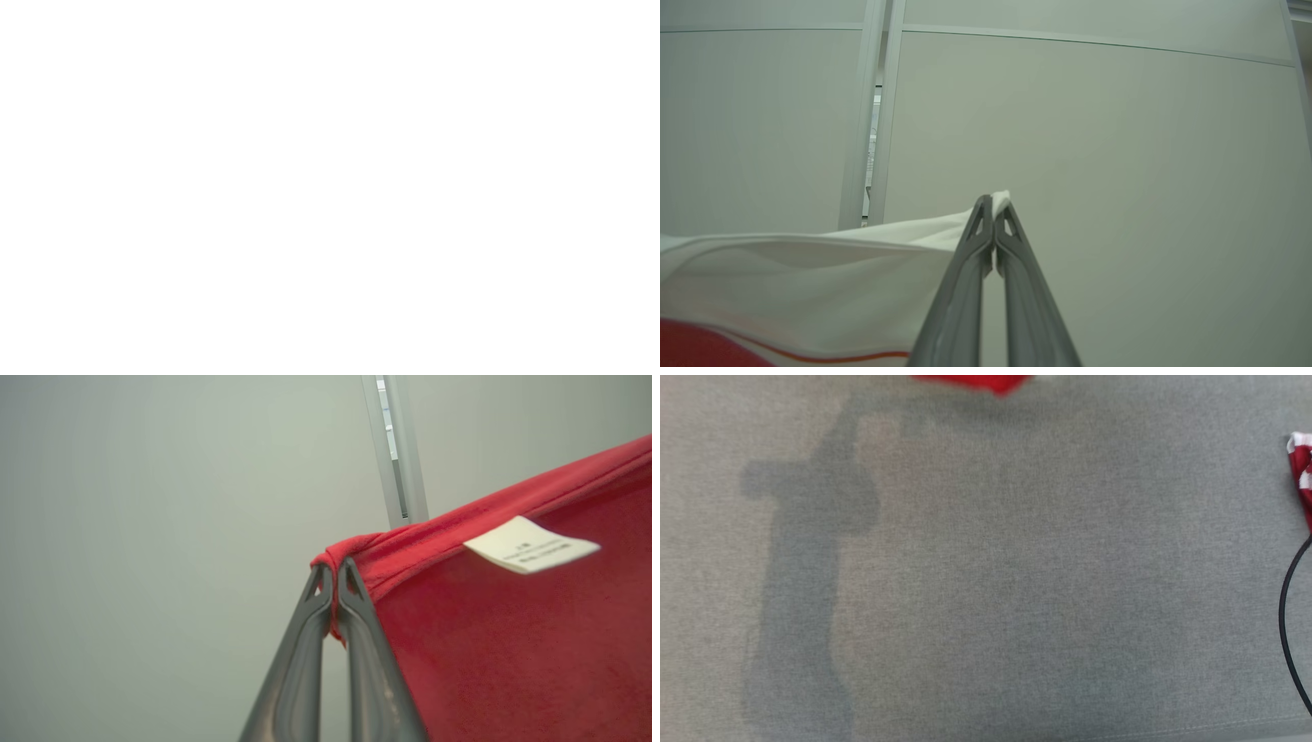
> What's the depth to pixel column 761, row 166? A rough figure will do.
0.47 m.
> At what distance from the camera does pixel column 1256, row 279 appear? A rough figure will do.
0.44 m.
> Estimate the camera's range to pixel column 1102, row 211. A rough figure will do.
0.45 m.
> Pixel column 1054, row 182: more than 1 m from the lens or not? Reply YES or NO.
NO.
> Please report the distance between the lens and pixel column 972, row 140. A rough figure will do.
0.46 m.
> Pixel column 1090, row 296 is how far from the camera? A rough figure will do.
0.44 m.
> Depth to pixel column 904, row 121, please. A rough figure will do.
0.46 m.
